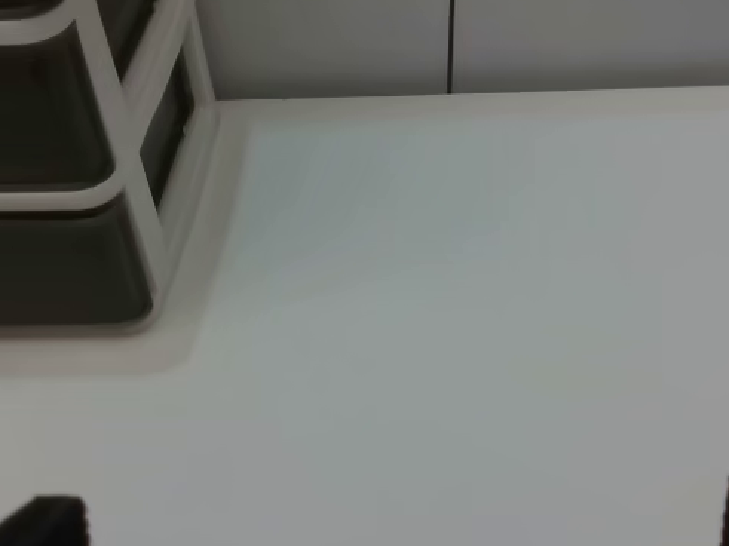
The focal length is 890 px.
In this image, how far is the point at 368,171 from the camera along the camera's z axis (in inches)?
24.76

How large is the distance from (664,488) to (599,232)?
192 mm

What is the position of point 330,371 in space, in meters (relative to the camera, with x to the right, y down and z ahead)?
(-0.019, 0.055, 0.493)

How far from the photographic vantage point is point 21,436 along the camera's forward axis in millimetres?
470

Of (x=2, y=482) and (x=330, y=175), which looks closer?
(x=2, y=482)

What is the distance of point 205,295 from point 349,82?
26.8 cm

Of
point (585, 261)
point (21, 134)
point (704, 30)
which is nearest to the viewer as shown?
point (21, 134)

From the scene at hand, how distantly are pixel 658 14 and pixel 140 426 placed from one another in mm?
493

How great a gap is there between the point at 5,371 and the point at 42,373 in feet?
0.069

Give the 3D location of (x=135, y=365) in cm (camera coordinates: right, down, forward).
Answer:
(-12.9, 5.2, 50.4)

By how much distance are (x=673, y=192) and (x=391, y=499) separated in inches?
11.77

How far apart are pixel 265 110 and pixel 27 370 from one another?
283 mm

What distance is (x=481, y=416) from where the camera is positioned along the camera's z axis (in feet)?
1.522

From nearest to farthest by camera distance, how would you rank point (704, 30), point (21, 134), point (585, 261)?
point (21, 134), point (585, 261), point (704, 30)

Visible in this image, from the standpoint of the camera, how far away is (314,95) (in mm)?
739

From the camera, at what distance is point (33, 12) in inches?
15.92

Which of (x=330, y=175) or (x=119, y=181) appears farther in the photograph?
(x=330, y=175)

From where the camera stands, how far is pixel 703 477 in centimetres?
43.0

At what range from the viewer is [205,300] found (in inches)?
21.30

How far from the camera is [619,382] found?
0.476 meters

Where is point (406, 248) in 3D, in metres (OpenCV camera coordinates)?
(0.026, -0.016, 0.566)

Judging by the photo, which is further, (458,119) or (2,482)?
(458,119)

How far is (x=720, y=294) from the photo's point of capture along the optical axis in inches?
20.52
